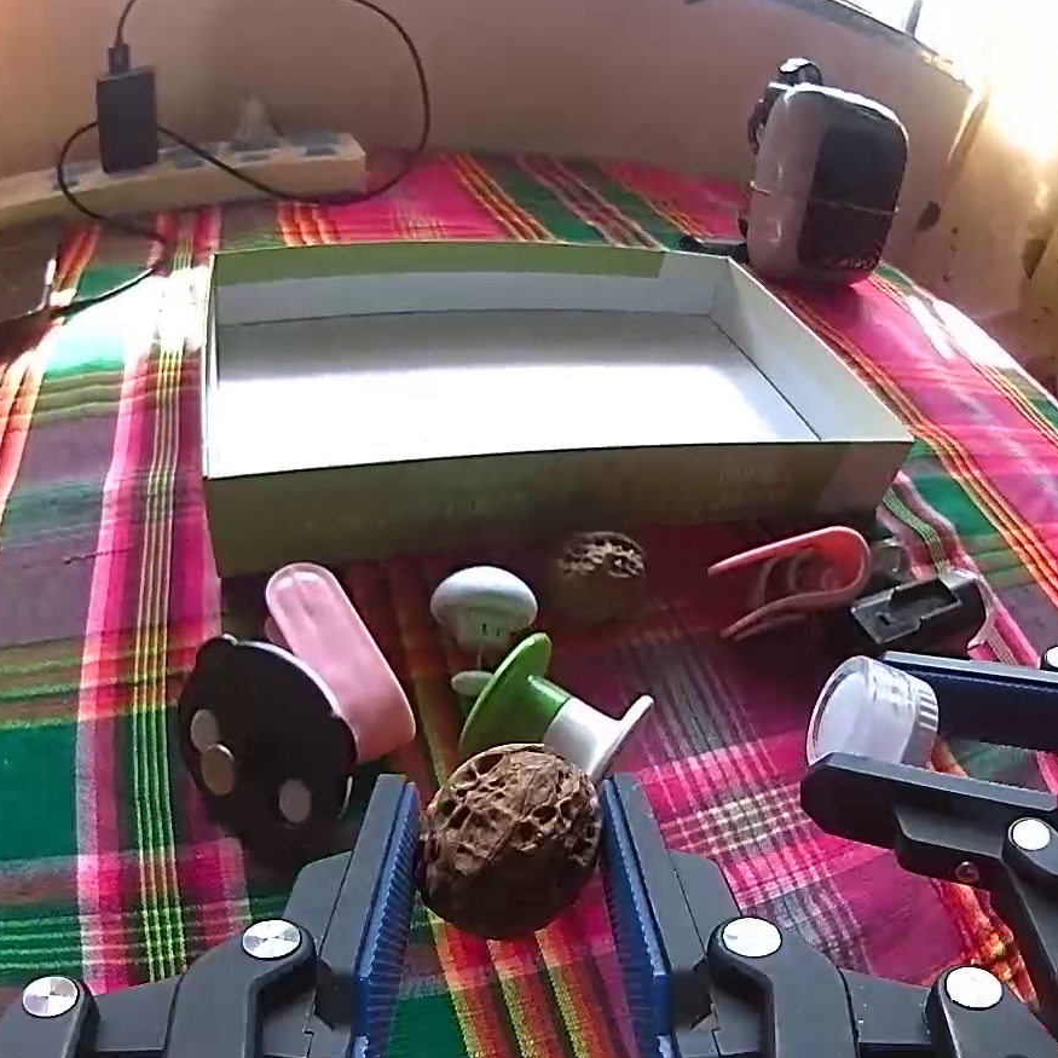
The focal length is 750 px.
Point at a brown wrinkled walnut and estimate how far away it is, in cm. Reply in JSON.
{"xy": [508, 840], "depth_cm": 10.2}
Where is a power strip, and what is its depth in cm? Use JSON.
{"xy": [307, 163], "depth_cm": 39.2}
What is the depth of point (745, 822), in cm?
17.1
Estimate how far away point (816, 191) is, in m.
0.36
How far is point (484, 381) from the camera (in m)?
0.28
